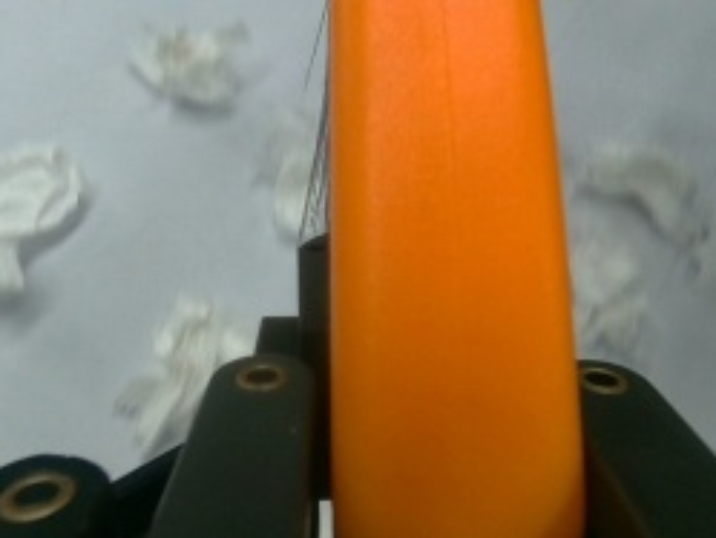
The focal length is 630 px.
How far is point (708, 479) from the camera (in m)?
0.066
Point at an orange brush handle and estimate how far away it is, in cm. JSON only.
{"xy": [458, 441], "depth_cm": 7.1}
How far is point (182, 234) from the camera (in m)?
0.233
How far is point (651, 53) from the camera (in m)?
0.307
